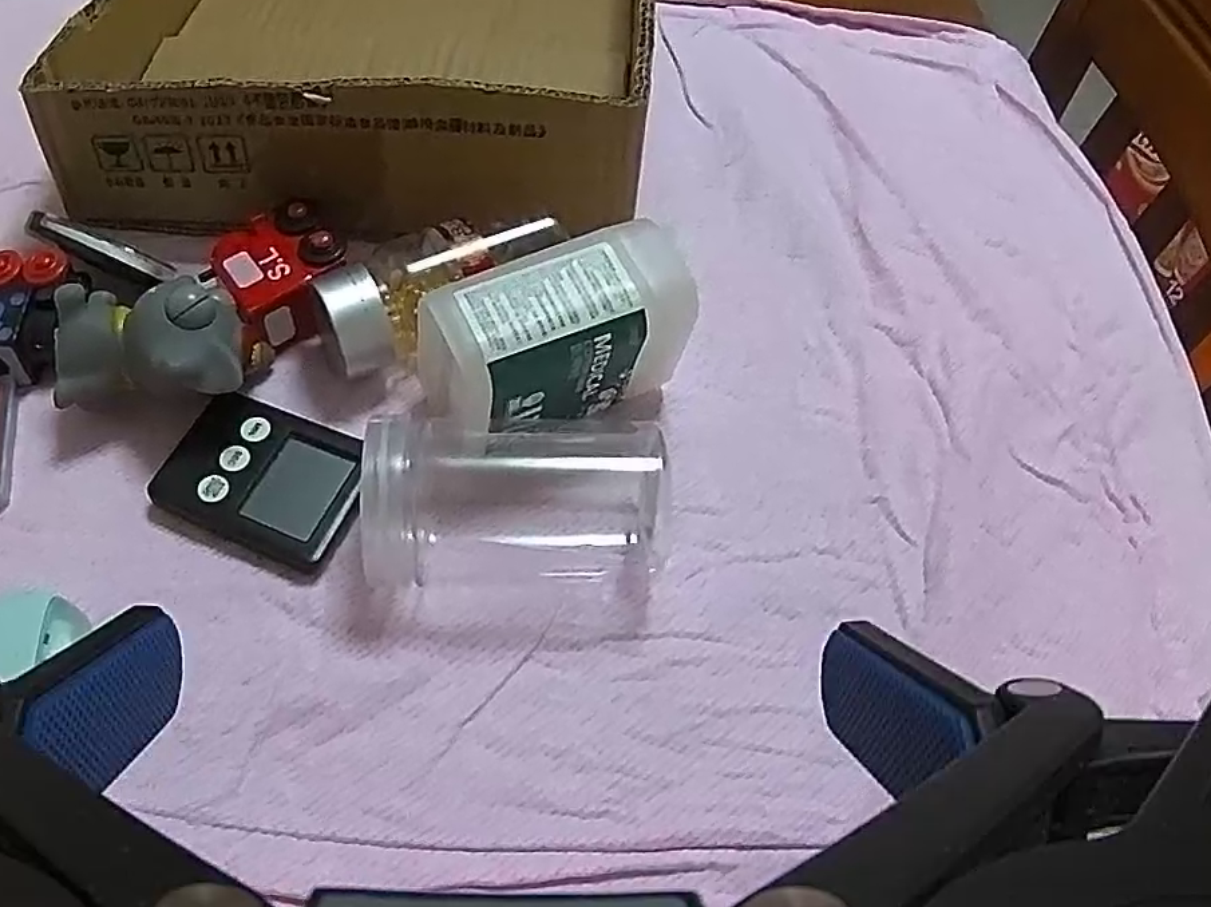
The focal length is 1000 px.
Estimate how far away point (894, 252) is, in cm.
40.5
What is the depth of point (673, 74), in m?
0.492
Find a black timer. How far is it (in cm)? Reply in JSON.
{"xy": [266, 479], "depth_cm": 32.6}
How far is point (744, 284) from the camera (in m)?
0.398
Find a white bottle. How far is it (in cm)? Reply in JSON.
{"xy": [578, 328], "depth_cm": 30.3}
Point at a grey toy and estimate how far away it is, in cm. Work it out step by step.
Location: (162, 347)
Endpoints: (144, 298), (153, 395)
Apparent span = √((153 - 144)² + (395 - 298)²) = 97 px
Physical span ≈ 3.3 cm
Distance from the camera = focal length · physical span / apparent span = 1000 · 3.3 / 97 = 34.0 cm
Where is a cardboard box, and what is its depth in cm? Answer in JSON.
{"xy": [407, 44], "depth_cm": 47.8}
